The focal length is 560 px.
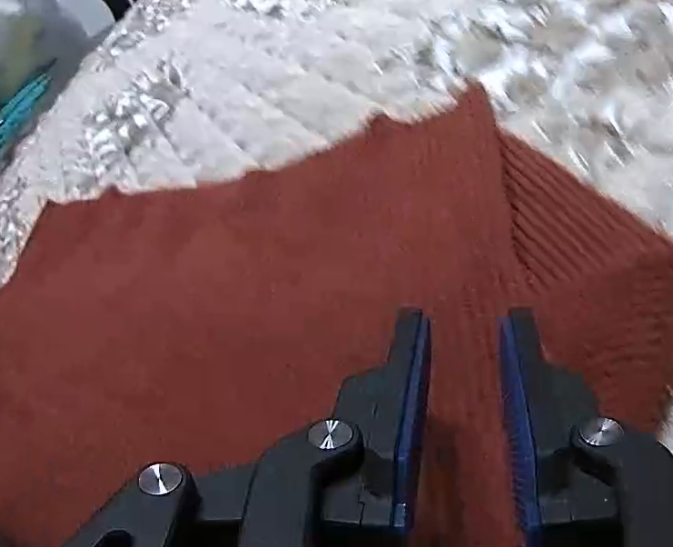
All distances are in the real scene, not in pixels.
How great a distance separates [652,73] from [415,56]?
126 millimetres

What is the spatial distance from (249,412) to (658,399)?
0.385 feet

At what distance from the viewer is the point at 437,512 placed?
121 mm

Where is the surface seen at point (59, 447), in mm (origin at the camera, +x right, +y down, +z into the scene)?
(-114, 72, 198)

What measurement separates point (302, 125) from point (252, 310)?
0.12 meters

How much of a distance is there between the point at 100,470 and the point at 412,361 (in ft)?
0.46

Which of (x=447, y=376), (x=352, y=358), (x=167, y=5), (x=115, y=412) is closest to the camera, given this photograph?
(x=447, y=376)

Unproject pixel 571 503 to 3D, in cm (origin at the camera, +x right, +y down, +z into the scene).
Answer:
(3.1, 3.4, 7.1)

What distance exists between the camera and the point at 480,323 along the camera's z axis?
14.7cm

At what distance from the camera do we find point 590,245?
14.6 centimetres

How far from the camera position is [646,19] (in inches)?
8.05

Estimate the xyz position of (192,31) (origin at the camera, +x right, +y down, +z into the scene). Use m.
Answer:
(-0.147, -0.222, 0.488)

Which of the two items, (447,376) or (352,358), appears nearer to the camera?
(447,376)

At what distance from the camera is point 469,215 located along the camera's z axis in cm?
17.1

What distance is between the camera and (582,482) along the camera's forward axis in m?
0.07

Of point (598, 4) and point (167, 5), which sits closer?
point (598, 4)

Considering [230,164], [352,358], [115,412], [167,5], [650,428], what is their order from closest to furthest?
1. [650,428]
2. [352,358]
3. [115,412]
4. [230,164]
5. [167,5]

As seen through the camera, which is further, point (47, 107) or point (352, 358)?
point (47, 107)

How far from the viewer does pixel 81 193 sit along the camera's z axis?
15.11 inches

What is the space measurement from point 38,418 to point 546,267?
0.21 metres

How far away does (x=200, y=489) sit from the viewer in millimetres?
82

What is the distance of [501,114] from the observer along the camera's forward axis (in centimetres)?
21.4

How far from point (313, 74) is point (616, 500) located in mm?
292
